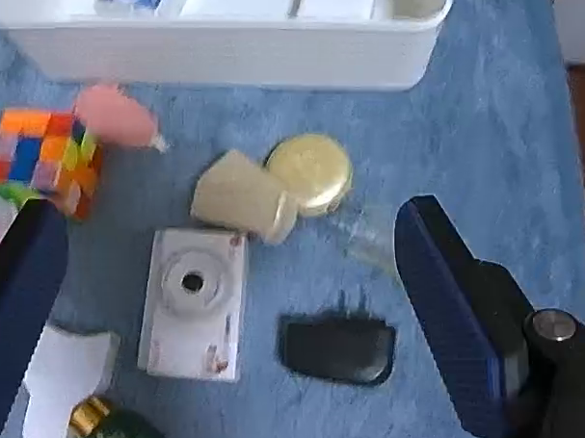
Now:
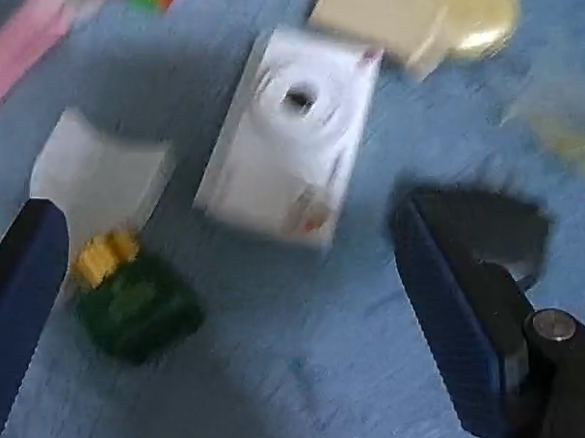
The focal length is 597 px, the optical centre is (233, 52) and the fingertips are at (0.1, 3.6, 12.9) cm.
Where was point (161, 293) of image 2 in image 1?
[131, 435]
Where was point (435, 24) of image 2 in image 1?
[279, 206]
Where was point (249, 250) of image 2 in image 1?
[184, 389]
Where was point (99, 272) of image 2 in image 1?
[88, 425]
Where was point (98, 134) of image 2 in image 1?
[61, 333]
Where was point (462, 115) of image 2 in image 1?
[318, 261]
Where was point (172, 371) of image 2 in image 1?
out of view
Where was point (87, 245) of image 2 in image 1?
[75, 408]
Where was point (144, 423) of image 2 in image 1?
out of view
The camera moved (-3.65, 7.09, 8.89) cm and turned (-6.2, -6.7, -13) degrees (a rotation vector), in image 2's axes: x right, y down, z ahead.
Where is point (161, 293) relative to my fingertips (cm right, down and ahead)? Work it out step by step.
Match in image 1: (131, 435)
Lens distortion: too large to triangulate
Depth by eye ≈ 19.3 cm
Right of the camera ≈ -2.5 cm
Down from the camera ≈ 8.3 cm
From the fingertips = (right, down, depth) - fingertips = (-2.5, 8.3, 19.3) - (0.1, 3.6, 12.9) = (-2.6, 4.7, 6.4) cm
Would closing now pinch that exact spot? no
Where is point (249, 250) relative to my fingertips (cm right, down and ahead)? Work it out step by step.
Match in image 1: (184, 389)
Lens distortion: too large to triangulate
Depth by eye ≈ 23.0 cm
Right of the camera ≈ 0.6 cm
Down from the camera ≈ 8.0 cm
From the fingertips = (right, down, depth) - fingertips = (0.6, 8.0, 23.0) - (0.1, 3.6, 12.9) = (0.5, 4.4, 10.1) cm
Would closing now pinch that exact spot? no
